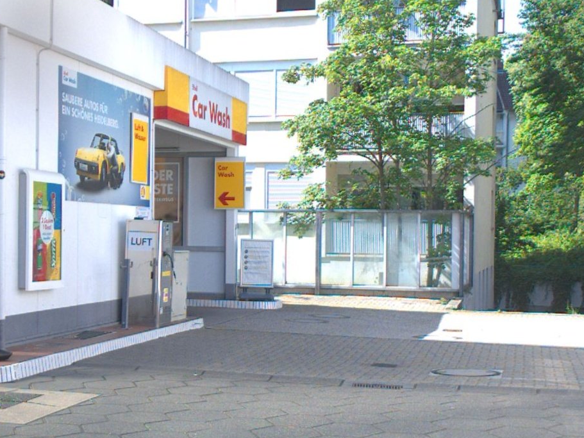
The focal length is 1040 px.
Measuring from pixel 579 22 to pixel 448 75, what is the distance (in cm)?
1498

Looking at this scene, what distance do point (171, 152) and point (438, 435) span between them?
1417 centimetres

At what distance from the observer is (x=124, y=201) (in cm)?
1495

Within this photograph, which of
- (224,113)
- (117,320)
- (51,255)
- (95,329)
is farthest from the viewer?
(224,113)

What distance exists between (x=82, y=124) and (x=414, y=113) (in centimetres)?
1605

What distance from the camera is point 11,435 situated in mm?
7372

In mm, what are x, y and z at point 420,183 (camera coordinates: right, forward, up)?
(3576, 29470, 947)

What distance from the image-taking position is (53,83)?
1266 centimetres

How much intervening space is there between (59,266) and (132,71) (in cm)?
344

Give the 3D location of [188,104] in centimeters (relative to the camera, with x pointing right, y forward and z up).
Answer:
(-171, 1713, 180)

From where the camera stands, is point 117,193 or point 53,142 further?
point 117,193

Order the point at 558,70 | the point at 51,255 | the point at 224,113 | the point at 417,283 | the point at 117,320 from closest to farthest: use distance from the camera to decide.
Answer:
the point at 51,255
the point at 117,320
the point at 224,113
the point at 417,283
the point at 558,70

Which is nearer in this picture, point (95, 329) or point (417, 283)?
point (95, 329)

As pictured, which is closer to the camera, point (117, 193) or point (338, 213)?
point (117, 193)

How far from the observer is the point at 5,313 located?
36.8 feet

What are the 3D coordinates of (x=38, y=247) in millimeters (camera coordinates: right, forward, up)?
(-2978, 11966, -319)

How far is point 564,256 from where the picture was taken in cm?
3792

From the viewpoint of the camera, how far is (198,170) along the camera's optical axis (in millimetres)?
21038

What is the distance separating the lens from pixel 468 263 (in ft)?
90.7

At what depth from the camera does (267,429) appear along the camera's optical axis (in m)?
7.79

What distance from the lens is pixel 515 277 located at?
125ft

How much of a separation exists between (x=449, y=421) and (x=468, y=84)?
694 inches

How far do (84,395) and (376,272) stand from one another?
16881 millimetres
